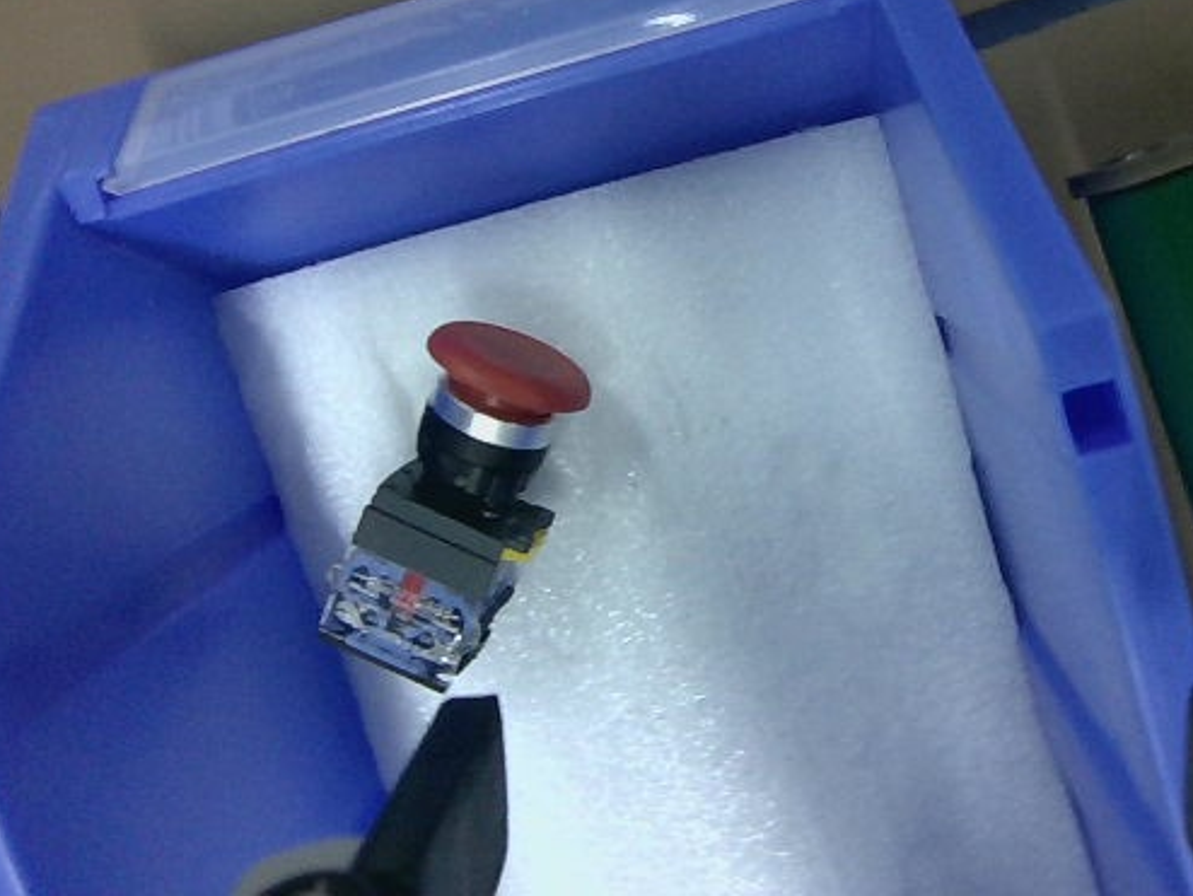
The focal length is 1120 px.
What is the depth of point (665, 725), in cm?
28.3
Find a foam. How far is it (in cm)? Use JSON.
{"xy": [752, 665], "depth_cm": 28.1}
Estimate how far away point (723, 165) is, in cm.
27.0
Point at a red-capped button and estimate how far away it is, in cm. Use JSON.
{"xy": [510, 375], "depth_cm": 24.0}
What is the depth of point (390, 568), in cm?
25.1
